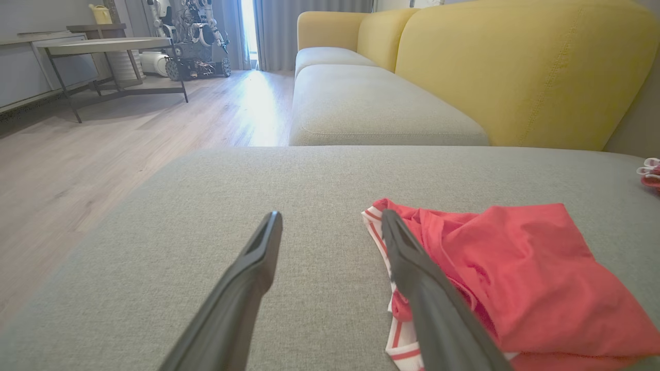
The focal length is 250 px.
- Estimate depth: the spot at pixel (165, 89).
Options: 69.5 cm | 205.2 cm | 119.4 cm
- 205.2 cm
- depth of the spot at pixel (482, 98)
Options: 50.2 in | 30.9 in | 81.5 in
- 30.9 in
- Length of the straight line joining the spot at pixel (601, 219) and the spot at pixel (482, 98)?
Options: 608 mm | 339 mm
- 608 mm
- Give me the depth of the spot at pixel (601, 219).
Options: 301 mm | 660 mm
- 301 mm
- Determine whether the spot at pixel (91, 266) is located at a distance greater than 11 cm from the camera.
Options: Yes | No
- Yes
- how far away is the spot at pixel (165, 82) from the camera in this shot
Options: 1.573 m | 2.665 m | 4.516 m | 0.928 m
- 2.665 m
